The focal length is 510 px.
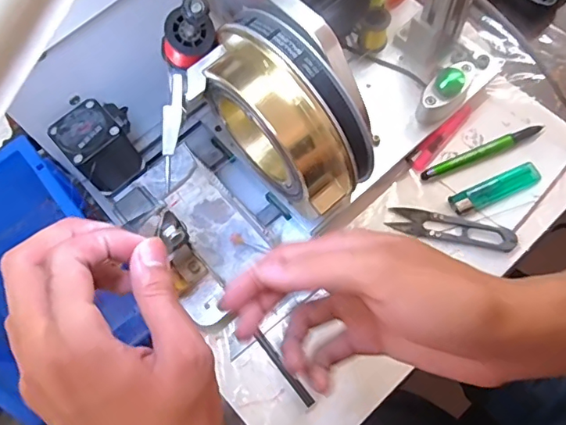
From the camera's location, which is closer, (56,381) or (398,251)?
(56,381)

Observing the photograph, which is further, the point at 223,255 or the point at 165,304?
the point at 223,255

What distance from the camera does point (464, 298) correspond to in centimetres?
21.4

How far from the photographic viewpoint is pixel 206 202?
42.7 centimetres

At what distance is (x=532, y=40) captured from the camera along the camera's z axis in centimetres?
49.5

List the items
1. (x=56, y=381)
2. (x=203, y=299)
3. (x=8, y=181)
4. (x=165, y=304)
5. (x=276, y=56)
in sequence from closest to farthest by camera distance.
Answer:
(x=56, y=381) → (x=165, y=304) → (x=276, y=56) → (x=203, y=299) → (x=8, y=181)

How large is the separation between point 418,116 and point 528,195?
113 mm

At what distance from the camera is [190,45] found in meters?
0.282

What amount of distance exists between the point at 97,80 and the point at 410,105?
0.867 ft

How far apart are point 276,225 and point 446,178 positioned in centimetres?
15.7

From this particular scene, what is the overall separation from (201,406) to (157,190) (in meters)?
0.231

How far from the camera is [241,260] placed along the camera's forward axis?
0.407 meters

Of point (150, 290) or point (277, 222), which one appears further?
point (277, 222)

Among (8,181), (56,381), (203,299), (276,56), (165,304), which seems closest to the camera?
(56,381)

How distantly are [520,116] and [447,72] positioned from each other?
3.49 inches

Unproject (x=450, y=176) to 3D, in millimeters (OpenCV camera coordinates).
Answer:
(147, -32, 444)

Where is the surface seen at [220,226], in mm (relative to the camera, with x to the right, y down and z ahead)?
(-52, 12, 417)

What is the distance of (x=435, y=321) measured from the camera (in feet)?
0.704

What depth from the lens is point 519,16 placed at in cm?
49.7

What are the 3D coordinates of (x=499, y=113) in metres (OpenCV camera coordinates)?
(0.199, -0.091, 0.466)

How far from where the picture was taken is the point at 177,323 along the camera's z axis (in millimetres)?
220

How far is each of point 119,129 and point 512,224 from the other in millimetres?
321

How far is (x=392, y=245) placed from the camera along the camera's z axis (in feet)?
0.761
